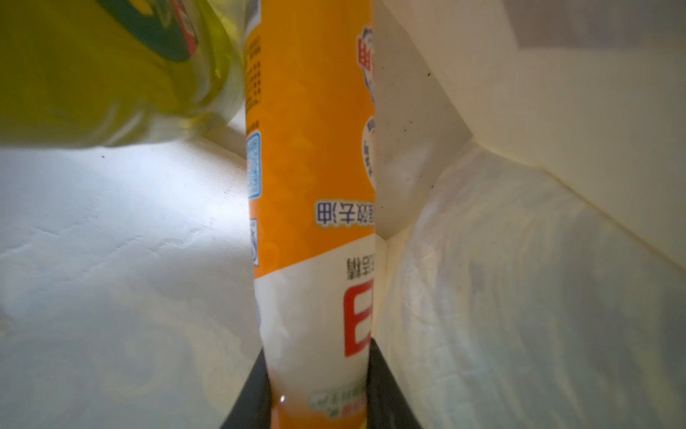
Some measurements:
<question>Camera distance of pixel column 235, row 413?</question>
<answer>6.3 centimeters</answer>
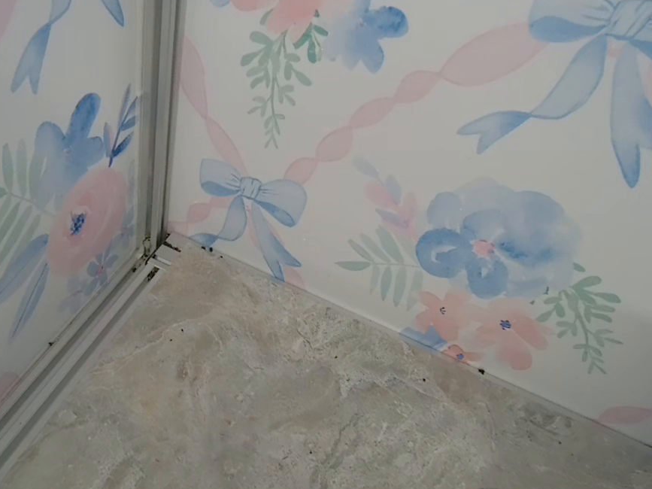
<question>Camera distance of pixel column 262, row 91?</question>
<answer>55.0 centimeters</answer>
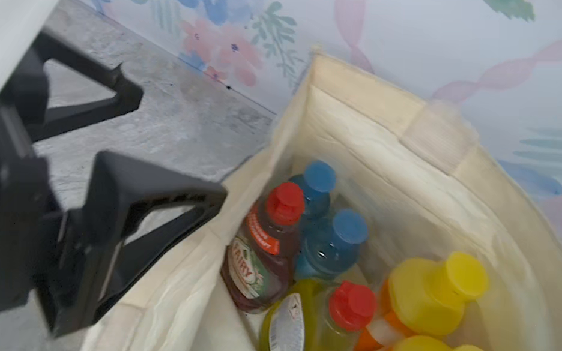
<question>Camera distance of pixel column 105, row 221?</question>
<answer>12.7 centimeters</answer>
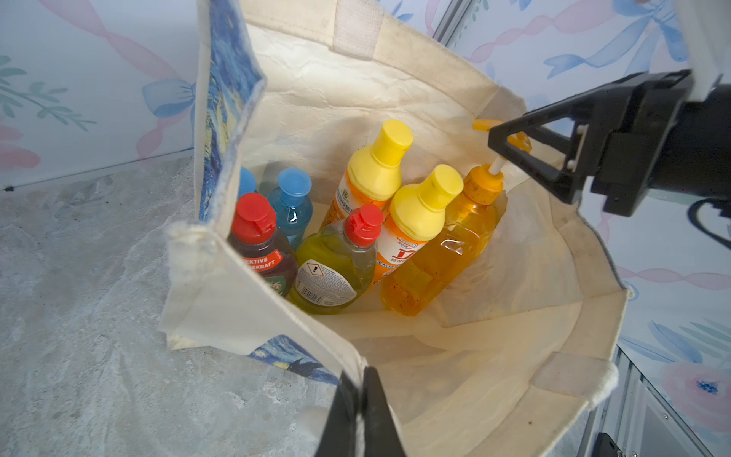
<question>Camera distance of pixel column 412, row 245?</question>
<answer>24.6 centimeters</answer>
